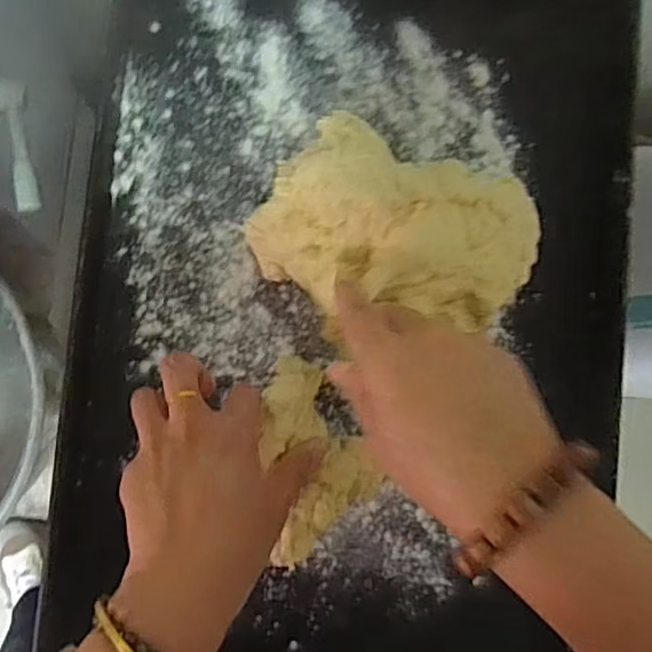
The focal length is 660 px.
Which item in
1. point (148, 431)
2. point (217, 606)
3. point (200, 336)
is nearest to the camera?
point (217, 606)

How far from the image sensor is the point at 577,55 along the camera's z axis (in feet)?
1.833

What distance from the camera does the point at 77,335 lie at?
43.7 cm

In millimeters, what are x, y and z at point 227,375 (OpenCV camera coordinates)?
(-76, 35, 479)

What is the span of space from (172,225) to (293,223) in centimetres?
9.7

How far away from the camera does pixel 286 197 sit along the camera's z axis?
1.437 feet

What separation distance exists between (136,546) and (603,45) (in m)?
0.511

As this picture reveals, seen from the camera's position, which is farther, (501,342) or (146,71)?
(501,342)

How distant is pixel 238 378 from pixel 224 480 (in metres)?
0.124

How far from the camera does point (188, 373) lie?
1.341ft

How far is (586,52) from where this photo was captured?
0.557 m

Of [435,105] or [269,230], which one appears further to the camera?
[435,105]

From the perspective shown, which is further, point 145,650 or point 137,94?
point 137,94

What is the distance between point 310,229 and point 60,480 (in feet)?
0.770

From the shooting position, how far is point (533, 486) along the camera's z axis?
0.941ft

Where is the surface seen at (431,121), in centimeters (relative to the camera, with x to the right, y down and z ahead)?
(7.8, -16.1, 52.3)

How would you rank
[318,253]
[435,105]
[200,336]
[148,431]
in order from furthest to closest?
1. [435,105]
2. [200,336]
3. [318,253]
4. [148,431]

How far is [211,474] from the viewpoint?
36.8cm

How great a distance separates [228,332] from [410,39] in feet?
0.888

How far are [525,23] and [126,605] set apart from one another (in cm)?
51.9

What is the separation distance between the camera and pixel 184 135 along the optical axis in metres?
0.476

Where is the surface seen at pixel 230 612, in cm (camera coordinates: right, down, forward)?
(-5.2, 14.6, 34.3)

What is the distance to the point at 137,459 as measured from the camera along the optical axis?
0.377 m
